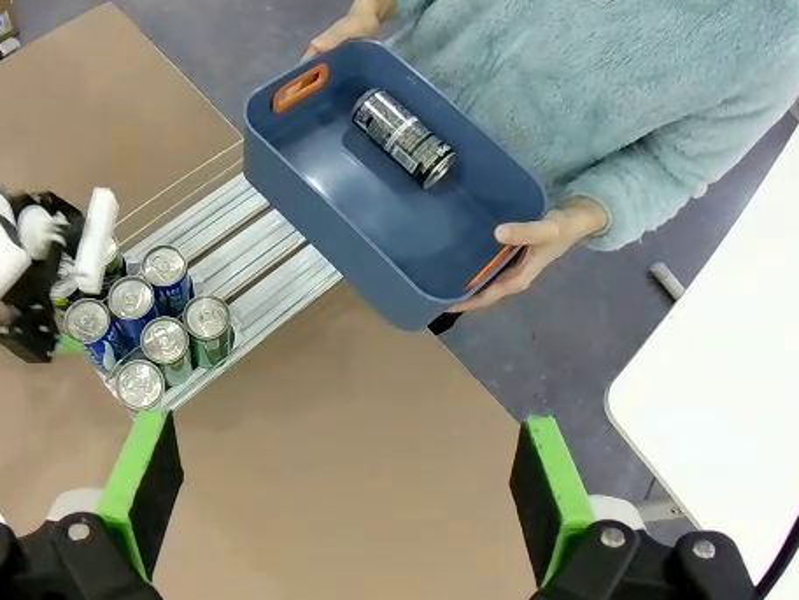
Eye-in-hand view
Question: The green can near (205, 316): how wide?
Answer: Looks like 4.8 cm.

